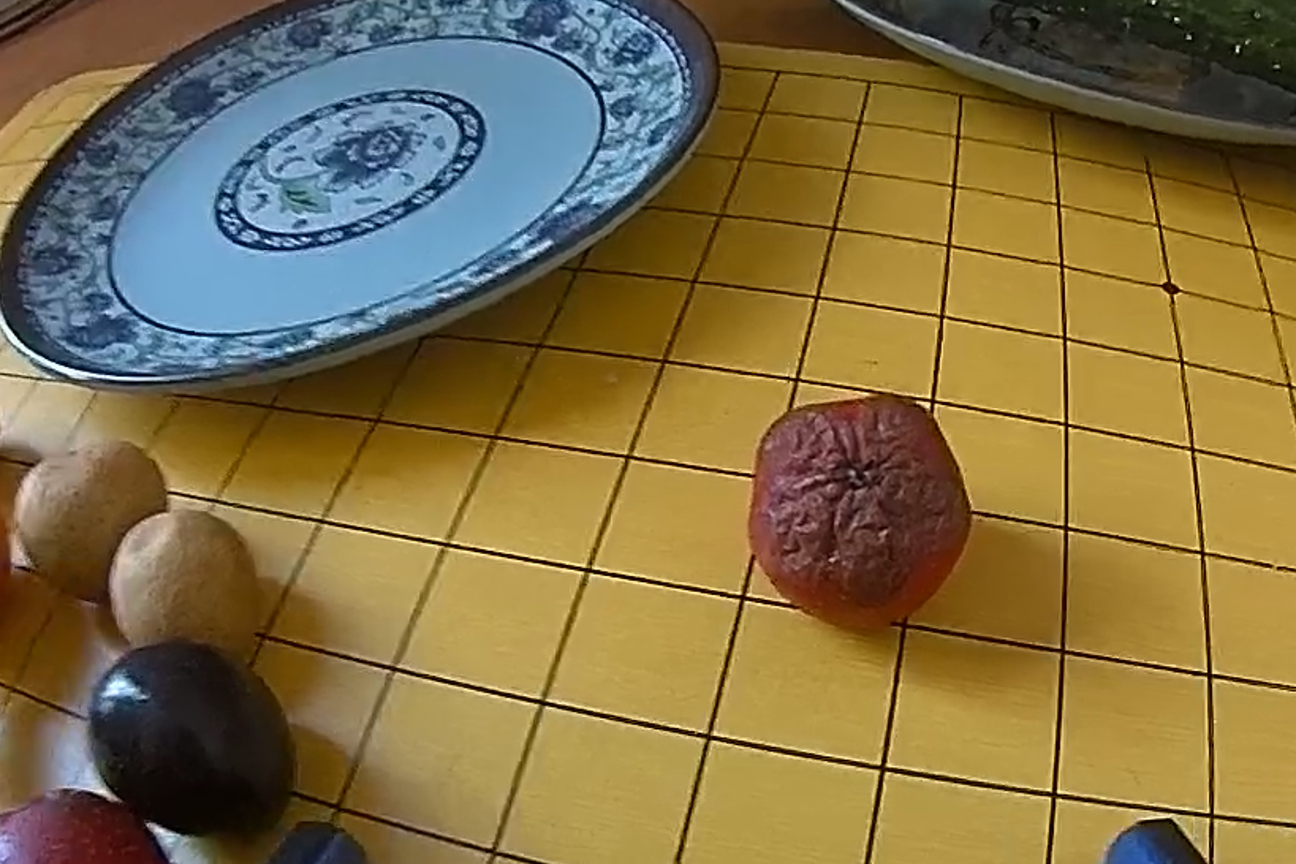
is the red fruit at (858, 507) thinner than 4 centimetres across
Yes
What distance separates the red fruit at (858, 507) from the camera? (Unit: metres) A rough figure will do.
0.12 metres
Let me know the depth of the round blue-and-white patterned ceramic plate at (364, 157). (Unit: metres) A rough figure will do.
0.20 metres
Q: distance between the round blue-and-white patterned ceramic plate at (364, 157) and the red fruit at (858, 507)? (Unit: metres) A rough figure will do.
0.16 metres
